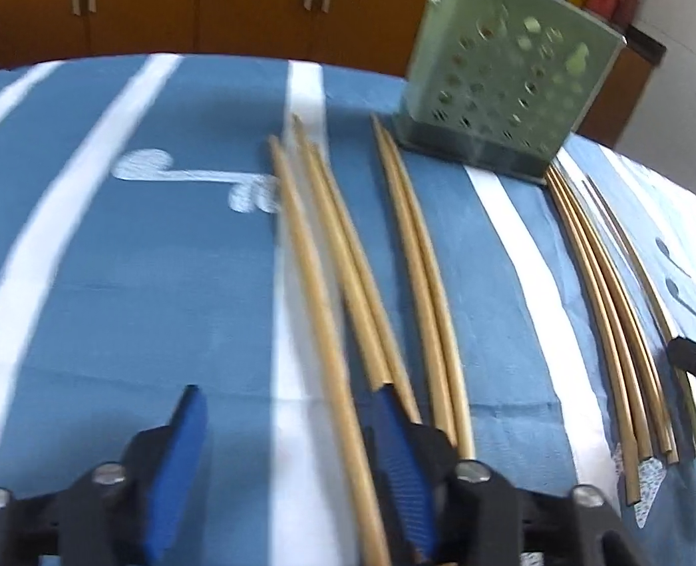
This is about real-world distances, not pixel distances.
### The spot at pixel 228,280 to the spot at pixel 37,160, how far?
16.0cm

### The spot at pixel 209,115 to the spot at pixel 72,501, how far?
25.7cm

### The spot at pixel 118,48 to the spot at pixel 507,501, how far?
148.5cm

### Of the spot at pixel 37,160 and the spot at pixel 72,501, which sits deeper in the scene?
the spot at pixel 37,160

### What's the distance from my viewpoint to the spot at pixel 118,48?
103.3cm

